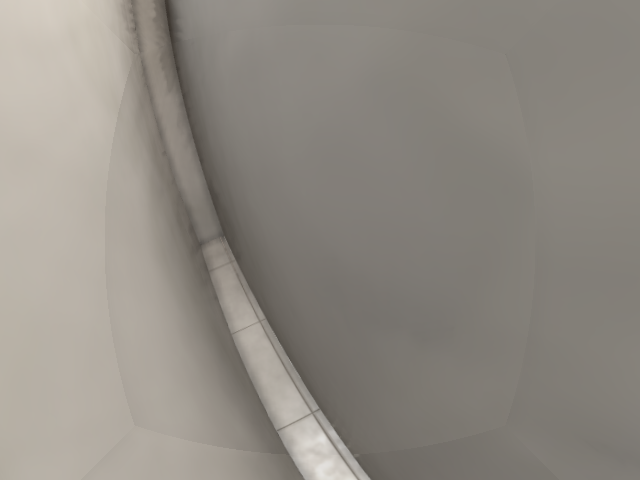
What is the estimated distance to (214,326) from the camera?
0.67 meters

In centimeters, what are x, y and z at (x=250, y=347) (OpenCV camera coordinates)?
(-26.7, 41.3, 97.7)

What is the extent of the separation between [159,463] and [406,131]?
0.689 feet

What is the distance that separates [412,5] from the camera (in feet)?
0.17

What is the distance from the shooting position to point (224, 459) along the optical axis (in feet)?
0.67

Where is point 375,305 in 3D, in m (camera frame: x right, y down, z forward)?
(0.031, 0.036, 0.147)

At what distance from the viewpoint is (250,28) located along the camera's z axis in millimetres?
146

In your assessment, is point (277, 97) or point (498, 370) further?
point (277, 97)

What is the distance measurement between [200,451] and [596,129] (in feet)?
0.95

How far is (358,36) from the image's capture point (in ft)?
0.25

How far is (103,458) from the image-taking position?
6.6 cm

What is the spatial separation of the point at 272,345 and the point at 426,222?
3.291 feet

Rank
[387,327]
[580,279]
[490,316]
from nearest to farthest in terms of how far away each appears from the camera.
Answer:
1. [580,279]
2. [490,316]
3. [387,327]

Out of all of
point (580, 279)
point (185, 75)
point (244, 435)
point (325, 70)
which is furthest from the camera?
point (185, 75)

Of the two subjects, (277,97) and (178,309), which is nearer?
(277,97)

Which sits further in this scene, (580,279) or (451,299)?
(451,299)

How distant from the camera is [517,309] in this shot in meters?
0.06

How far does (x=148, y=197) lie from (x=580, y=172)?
567 millimetres

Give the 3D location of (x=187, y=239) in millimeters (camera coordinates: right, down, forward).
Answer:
(-484, -2, 922)

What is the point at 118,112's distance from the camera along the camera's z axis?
34.7 cm

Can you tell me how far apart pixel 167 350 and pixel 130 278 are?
0.08m

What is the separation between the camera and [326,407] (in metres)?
0.59

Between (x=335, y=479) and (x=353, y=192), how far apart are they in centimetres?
83.3
